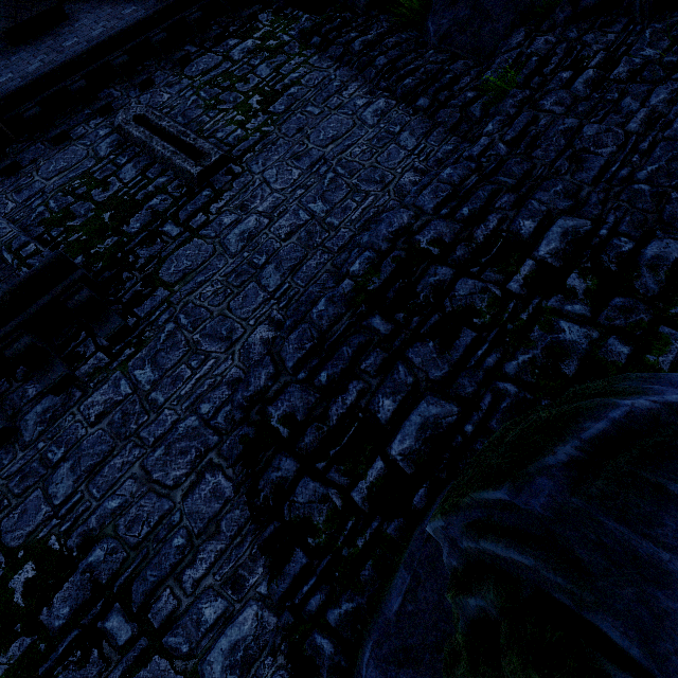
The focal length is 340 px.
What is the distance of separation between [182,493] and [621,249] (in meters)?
5.70

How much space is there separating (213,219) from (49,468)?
156 inches

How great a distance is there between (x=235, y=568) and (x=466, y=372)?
315 centimetres

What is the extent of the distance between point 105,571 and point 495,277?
5.36 meters

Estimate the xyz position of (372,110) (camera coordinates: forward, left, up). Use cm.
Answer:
(628, -62, 423)

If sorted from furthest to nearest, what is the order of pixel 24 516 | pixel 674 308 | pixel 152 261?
1. pixel 152 261
2. pixel 24 516
3. pixel 674 308

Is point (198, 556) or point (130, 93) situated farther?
point (130, 93)

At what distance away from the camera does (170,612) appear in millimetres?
3350

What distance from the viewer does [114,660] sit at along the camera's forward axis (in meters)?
3.22

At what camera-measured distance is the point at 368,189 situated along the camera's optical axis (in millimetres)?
5492

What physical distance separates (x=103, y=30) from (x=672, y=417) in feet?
36.4

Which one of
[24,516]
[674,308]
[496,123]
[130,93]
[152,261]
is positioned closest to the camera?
[674,308]

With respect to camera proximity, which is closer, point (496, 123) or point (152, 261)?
point (152, 261)

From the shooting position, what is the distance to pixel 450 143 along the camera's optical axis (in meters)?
5.82

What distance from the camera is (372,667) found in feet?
8.66

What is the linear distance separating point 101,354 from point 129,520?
2.16 m

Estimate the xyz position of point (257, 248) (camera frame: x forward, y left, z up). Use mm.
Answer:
(5121, 1224, 1368)

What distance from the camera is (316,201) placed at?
5.44 meters

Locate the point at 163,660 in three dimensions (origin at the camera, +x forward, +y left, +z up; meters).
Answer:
(3.20, 1.66, -3.04)

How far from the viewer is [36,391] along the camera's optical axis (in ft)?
14.4

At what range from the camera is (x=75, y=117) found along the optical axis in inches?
263

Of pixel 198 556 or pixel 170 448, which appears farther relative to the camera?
pixel 170 448

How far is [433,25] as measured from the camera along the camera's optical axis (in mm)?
6672
